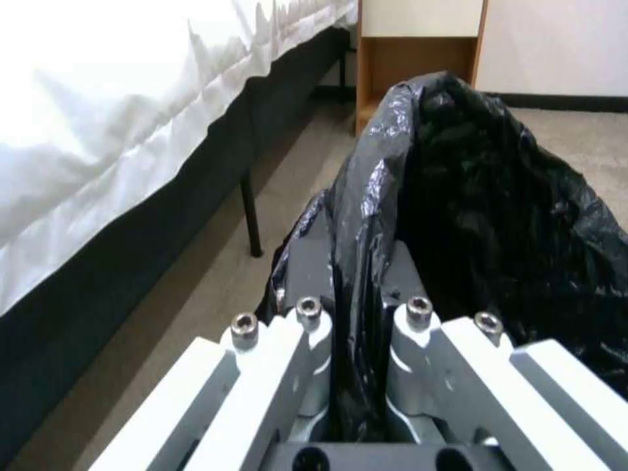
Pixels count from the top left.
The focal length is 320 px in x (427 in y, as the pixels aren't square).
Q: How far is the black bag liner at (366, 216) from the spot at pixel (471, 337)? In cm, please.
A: About 4.2 cm.
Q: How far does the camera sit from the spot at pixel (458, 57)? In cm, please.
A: About 127.2 cm.
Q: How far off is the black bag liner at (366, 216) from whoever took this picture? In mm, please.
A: About 104 mm.
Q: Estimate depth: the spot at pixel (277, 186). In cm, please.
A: About 102.2 cm.
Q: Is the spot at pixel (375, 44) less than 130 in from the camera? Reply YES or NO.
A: YES.
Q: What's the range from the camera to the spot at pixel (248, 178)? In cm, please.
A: About 71.2 cm.
